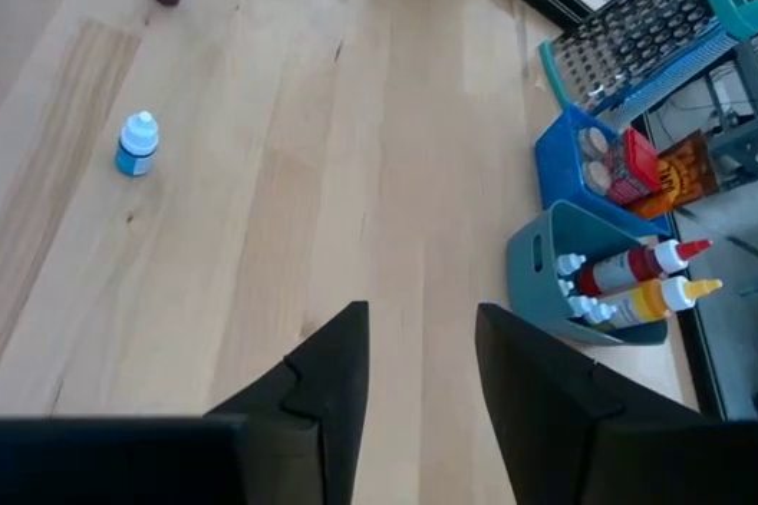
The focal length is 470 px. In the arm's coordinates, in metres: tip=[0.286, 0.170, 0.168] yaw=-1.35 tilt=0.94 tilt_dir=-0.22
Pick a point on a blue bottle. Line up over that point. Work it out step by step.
Blue bottle: pixel (138, 139)
Going straight down, the gripper lands at: (229, 409)
Error right in the picture ≈ -0.077 m
Error up in the picture ≈ 0.125 m
Picture right, in the arm's axes = (cos(yaw), sin(yaw)) = (cos(-1.35), sin(-1.35)) = (0.219, -0.976)
Picture up, in the arm's axes = (-sin(yaw), cos(yaw)) = (0.976, 0.219)
Move = error right × picture right + error up × picture up = -0.077 × (0.219, -0.976) + 0.125 × (0.976, 0.219) = (0.105, 0.103) m
New position = tip + move = (0.286, 0.170) + (0.105, 0.103) = (0.391, 0.273) m
Length of the move = √(0.105² + 0.103²) = 0.147 m
Already lined up (within 0.02 m)? 0.147 ≥ 0.02, so no
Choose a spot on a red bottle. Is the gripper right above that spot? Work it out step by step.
Red bottle: pixel (642, 263)
Going straight down, the gripper lands at: (229, 409)
Error right in the picture ≈ 0.329 m
Error up in the picture ≈ 0.139 m
Picture right, in the arm's axes = (cos(yaw), sin(yaw)) = (cos(-1.35), sin(-1.35)) = (0.219, -0.976)
Picture up, in the arm's axes = (-sin(yaw), cos(yaw)) = (0.976, 0.219)
Move = error right × picture right + error up × picture up = 0.329 × (0.219, -0.976) + 0.139 × (0.976, 0.219) = (0.208, -0.291) m
New position = tip + move = (0.286, 0.170) + (0.208, -0.291) = (0.494, -0.121) m
Length of the move = √(0.208² + (-0.291)²) = 0.358 m
Lined up (within 0.02 m)? 0.358 ≥ 0.02, so no
